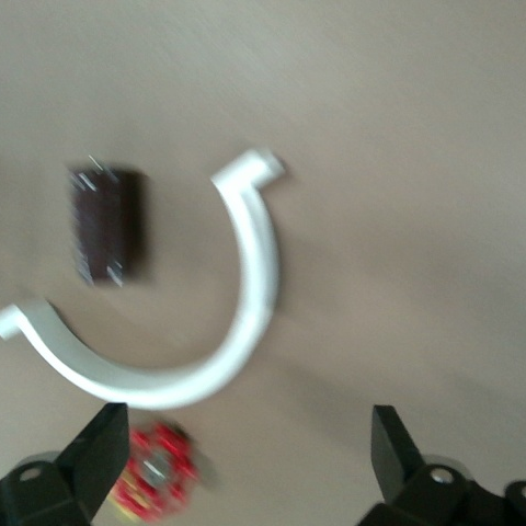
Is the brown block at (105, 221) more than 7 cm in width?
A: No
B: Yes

A

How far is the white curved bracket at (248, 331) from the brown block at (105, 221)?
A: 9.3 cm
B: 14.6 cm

A

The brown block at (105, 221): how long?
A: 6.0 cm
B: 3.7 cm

A

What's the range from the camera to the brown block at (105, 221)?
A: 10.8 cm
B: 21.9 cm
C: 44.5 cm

B

